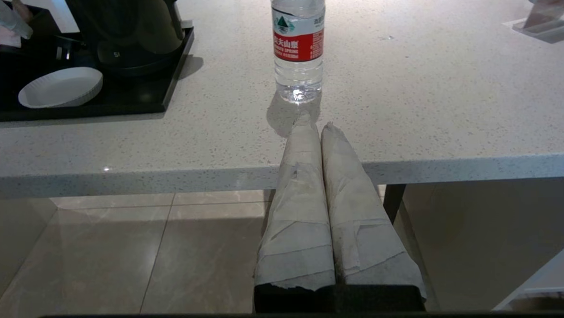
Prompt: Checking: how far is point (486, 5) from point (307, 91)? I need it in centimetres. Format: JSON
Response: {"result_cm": 46.1}

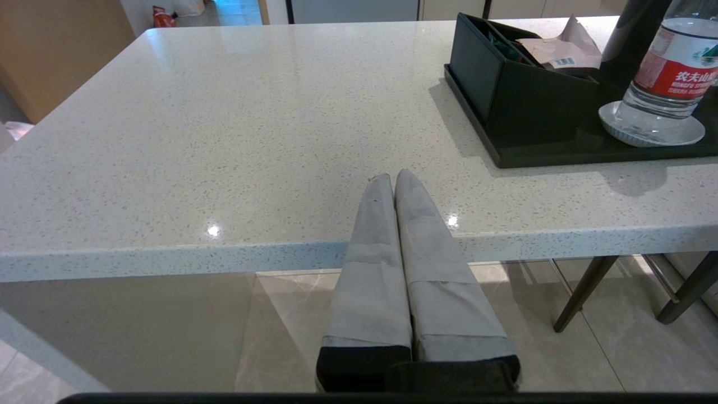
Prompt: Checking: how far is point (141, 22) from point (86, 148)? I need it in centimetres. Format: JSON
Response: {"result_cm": 336.2}

